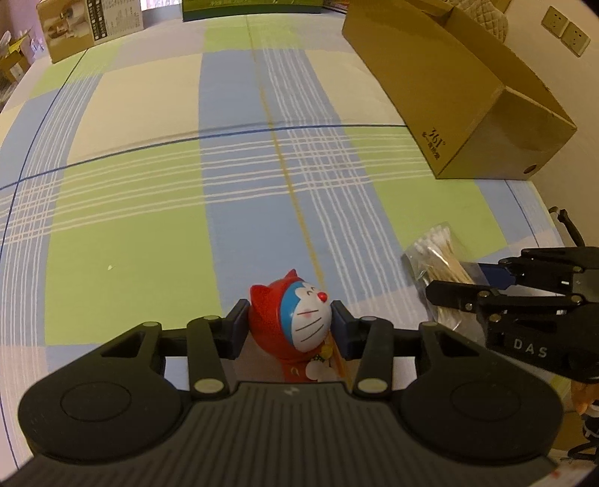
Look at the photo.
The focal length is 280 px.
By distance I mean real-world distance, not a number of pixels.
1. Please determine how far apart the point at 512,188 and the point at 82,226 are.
~49.2 cm
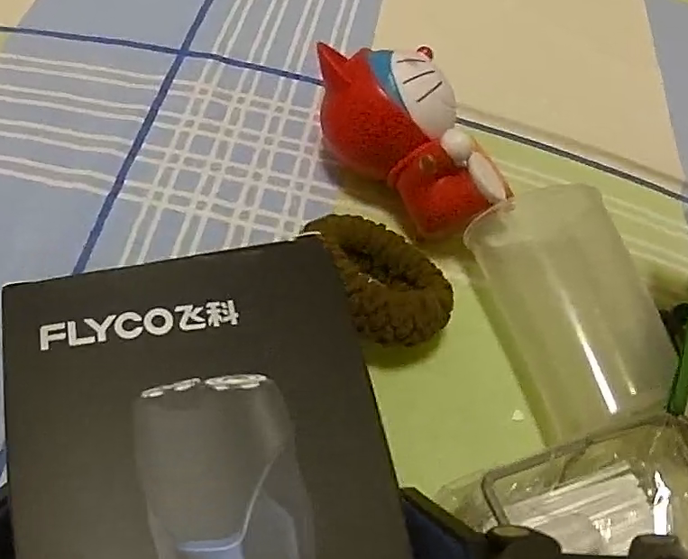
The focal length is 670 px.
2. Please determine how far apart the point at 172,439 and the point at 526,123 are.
~20.4 cm
